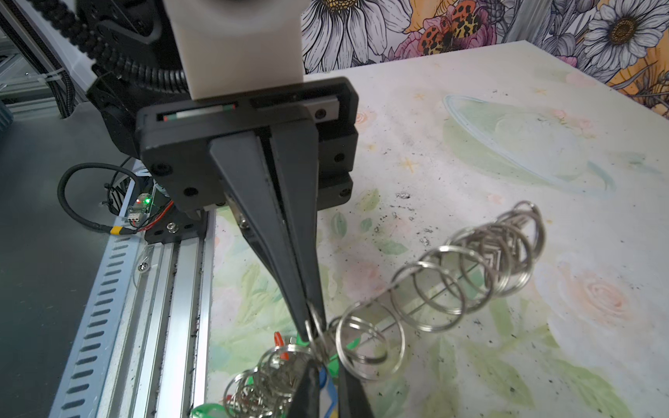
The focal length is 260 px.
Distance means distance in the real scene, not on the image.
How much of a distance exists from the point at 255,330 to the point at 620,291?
361mm

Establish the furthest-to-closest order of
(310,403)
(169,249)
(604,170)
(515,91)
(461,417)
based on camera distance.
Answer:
(515,91)
(604,170)
(169,249)
(461,417)
(310,403)

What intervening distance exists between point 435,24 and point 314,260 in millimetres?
712

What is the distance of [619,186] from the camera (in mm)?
351

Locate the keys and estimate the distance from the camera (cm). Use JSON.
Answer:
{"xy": [283, 371], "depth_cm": 9.7}

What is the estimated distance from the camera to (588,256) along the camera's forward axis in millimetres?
287

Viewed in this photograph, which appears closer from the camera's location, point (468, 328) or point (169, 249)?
point (468, 328)

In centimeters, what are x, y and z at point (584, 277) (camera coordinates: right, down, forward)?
(25.6, 6.6, 27.2)

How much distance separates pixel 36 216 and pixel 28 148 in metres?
0.188

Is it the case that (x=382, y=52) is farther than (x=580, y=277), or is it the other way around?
(x=382, y=52)

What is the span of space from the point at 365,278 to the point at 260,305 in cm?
11.1

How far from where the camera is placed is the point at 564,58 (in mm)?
619

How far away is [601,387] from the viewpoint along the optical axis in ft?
0.694

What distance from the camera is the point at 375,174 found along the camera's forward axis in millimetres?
375

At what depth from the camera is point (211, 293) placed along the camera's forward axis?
0.270 meters

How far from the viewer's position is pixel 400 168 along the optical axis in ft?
1.252

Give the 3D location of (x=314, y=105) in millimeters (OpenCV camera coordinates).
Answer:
(-10, -46, 128)

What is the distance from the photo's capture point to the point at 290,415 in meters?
0.062
